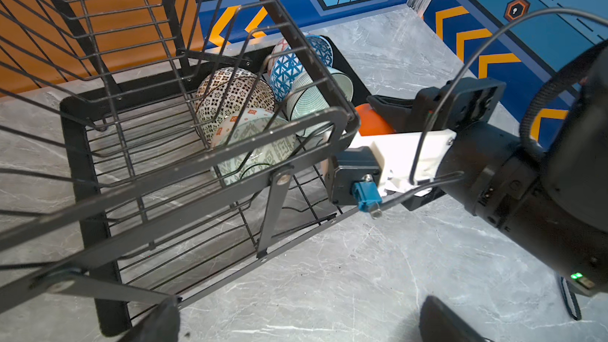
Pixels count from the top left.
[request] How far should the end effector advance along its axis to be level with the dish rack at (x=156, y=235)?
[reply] 0.035 metres
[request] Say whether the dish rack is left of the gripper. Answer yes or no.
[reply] Yes
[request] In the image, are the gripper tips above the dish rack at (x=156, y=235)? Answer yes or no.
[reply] No
